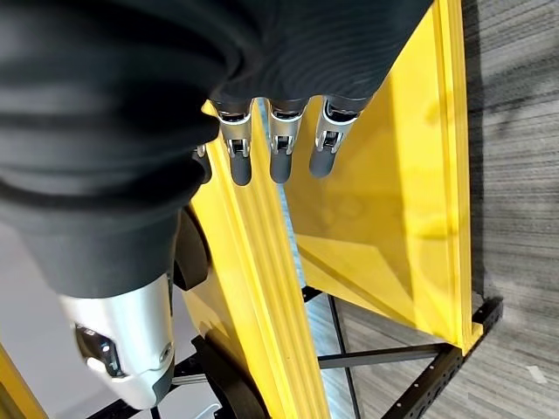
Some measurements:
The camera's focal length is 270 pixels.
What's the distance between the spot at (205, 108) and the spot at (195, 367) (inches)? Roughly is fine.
26
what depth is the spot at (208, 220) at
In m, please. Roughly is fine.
0.29
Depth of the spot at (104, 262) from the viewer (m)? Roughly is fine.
0.06
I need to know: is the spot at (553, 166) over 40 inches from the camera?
No.
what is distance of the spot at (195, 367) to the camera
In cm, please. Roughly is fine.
67
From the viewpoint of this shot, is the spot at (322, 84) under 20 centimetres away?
Yes.
